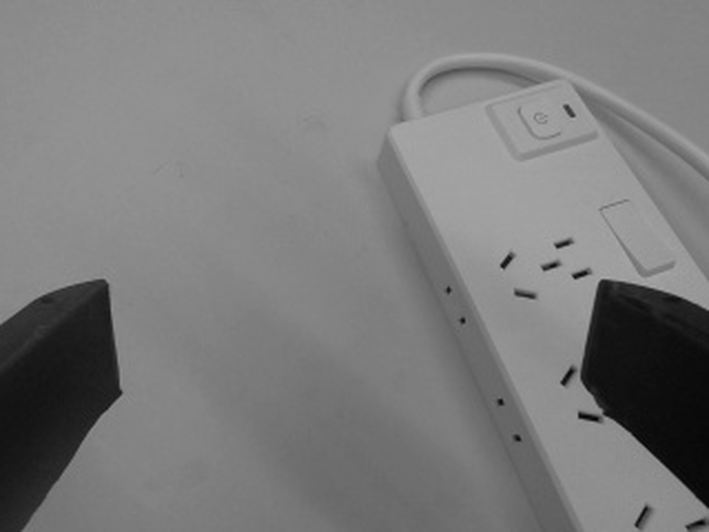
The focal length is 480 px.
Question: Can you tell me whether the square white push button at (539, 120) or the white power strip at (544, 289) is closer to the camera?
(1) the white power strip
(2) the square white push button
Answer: (1)

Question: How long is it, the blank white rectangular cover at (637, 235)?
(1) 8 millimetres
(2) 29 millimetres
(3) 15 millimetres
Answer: (2)

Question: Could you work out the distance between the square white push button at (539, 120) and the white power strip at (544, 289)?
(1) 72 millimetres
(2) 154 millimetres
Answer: (1)

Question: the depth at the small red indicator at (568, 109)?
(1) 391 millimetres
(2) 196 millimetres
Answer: (2)

